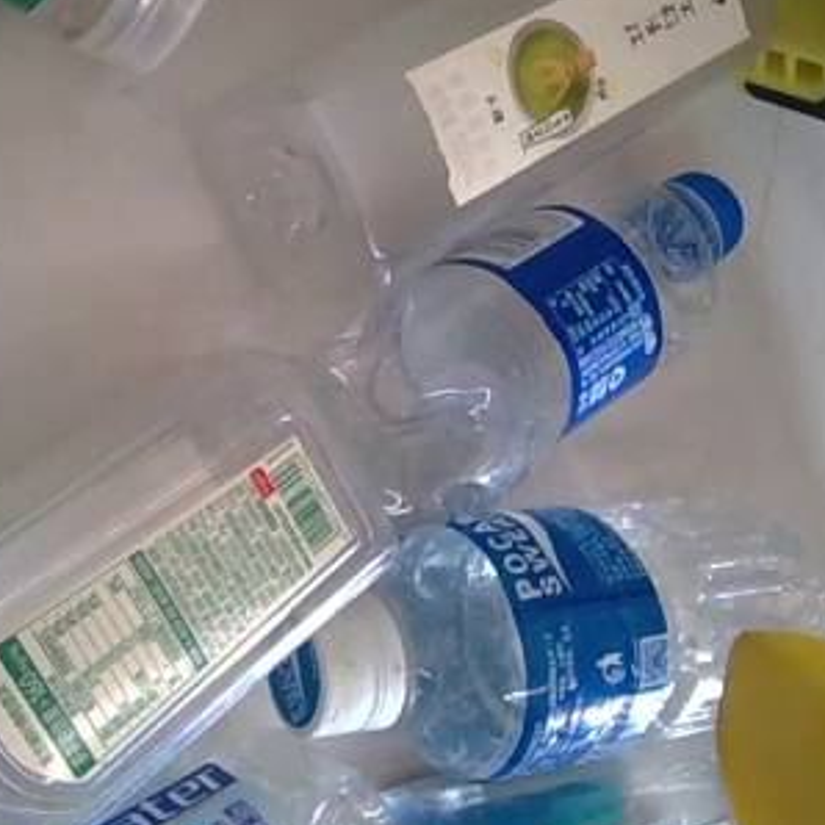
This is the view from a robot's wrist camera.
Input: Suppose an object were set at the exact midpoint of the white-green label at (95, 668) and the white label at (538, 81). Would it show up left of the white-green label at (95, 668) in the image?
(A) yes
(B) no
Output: (B)
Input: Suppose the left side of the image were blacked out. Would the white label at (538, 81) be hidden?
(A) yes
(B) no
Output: (B)
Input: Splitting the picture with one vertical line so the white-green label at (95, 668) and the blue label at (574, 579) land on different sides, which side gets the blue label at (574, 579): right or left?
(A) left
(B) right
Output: (B)
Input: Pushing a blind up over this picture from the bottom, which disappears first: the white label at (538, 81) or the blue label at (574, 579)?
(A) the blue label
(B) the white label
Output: (A)
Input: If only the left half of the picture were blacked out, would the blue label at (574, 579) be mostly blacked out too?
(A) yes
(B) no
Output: (B)
